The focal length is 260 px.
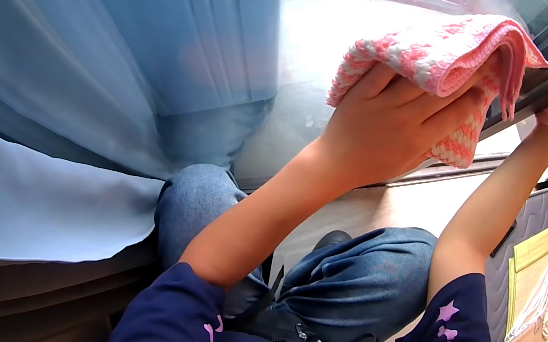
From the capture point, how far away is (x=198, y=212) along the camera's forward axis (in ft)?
0.951

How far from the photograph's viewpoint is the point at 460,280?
0.696 ft

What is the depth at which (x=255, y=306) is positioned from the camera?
41.1 centimetres

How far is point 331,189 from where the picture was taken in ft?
0.650

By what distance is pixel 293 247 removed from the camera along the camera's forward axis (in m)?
0.702

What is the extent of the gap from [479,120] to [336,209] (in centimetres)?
58.9

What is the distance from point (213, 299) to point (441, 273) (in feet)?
0.836

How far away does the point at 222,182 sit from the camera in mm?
316

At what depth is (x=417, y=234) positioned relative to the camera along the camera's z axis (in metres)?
0.322

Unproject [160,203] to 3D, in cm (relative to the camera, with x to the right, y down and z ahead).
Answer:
(-15.2, 4.3, 31.9)

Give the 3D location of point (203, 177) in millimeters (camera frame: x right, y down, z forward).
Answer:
(-87, 7, 311)

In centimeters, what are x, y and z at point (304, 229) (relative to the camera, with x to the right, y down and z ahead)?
(8.4, 16.8, 71.6)

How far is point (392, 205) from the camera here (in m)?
0.717

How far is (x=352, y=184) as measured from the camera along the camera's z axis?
0.195 m
